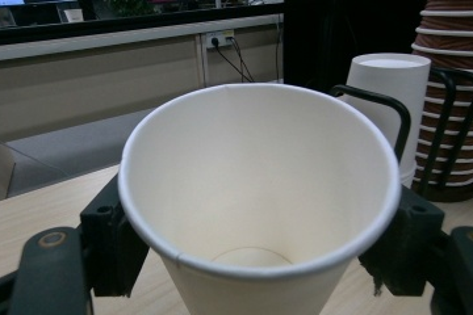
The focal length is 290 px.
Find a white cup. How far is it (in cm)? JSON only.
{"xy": [260, 187], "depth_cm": 10.7}
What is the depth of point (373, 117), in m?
0.220
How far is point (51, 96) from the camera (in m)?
1.305
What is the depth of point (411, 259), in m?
0.067
